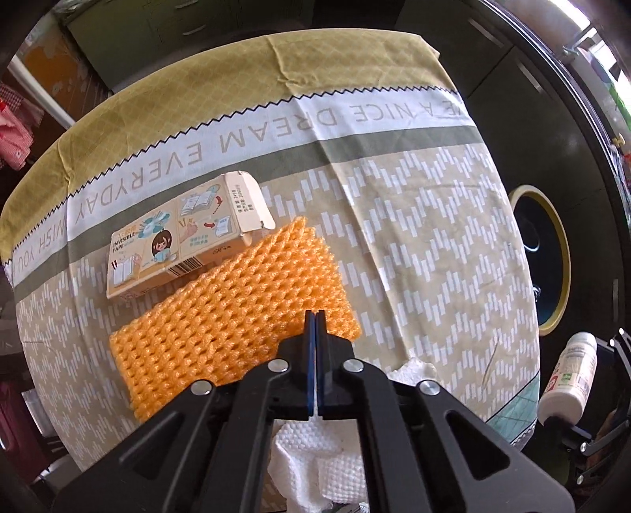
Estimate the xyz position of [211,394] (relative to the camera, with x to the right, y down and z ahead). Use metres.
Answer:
(-0.031, 0.042, 0.062)

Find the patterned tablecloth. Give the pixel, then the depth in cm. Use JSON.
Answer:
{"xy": [414, 221], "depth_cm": 16.9}

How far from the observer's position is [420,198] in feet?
0.566

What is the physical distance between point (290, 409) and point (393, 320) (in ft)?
0.372

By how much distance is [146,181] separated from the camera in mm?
153

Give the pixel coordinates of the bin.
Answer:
(552, 261)

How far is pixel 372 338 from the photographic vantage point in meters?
0.155

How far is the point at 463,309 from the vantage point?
165 mm

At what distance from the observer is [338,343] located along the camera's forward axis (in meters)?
0.092

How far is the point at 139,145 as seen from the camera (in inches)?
6.13

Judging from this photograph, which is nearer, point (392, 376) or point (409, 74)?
point (392, 376)

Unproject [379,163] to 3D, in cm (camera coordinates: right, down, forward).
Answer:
(5.2, -7.4, 17.3)

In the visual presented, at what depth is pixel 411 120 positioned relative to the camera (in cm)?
18.4

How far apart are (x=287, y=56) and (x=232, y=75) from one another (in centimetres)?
5.3

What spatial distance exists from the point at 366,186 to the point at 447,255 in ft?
0.272

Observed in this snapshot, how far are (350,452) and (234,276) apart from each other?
0.138 metres

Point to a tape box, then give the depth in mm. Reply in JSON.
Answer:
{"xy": [177, 241], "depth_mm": 118}

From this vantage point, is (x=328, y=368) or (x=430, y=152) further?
(x=430, y=152)

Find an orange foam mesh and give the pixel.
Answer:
[236, 312]

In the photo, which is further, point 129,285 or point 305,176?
point 305,176

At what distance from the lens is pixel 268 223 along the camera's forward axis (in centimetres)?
13.1
